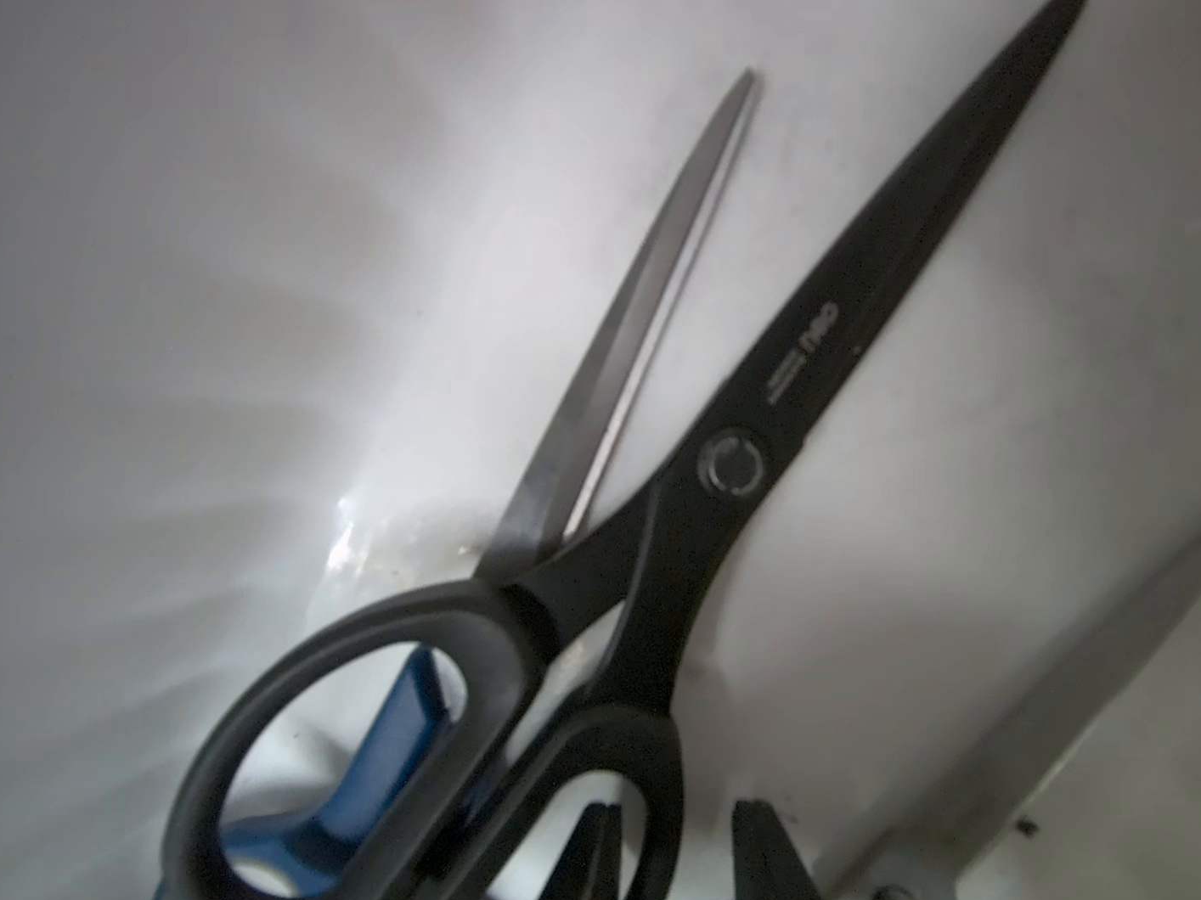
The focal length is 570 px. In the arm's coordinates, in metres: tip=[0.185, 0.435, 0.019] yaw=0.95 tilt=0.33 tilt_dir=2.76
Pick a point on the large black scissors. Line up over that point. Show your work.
Large black scissors: at (427, 861)
Where the gripper would land: (668, 833)
Error right in the picture ≈ -0.038 m
Error up in the picture ≈ -0.003 m
Picture right, in the arm's axes = (cos(yaw), sin(yaw)) = (cos(0.95), sin(0.95)) = (0.582, 0.813)
Picture up, in the arm's axes = (-sin(yaw), cos(yaw)) = (-0.813, 0.582)
Move = error right × picture right + error up × picture up = -0.038 × (0.582, 0.813) + (-0.003) × (-0.813, 0.582) = (-0.020, -0.033) m
New position = tip + move = (0.185, 0.435) + (-0.020, -0.033) = (0.165, 0.402) m
Length of the move = √((-0.020)² + (-0.033)²) = 0.039 m
Lined up before moving (within 0.02 m)? 0.039 ≥ 0.02, so no
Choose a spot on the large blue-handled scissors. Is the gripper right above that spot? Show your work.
Large blue-handled scissors: at (291, 851)
Where the gripper would land: (668, 833)
Error right in the picture ≈ -0.062 m
Error up in the picture ≈ -0.003 m
Picture right, in the arm's axes = (cos(yaw), sin(yaw)) = (cos(0.95), sin(0.95)) = (0.582, 0.813)
Picture up, in the arm's axes = (-sin(yaw), cos(yaw)) = (-0.813, 0.582)
Move = error right × picture right + error up × picture up = -0.062 × (0.582, 0.813) + (-0.003) × (-0.813, 0.582) = (-0.034, -0.052) m
New position = tip + move = (0.185, 0.435) + (-0.034, -0.052) = (0.151, 0.383) m
Length of the move = √((-0.034)² + (-0.052)²) = 0.062 m
Lined up (within 0.02 m)? 0.062 ≥ 0.02, so no
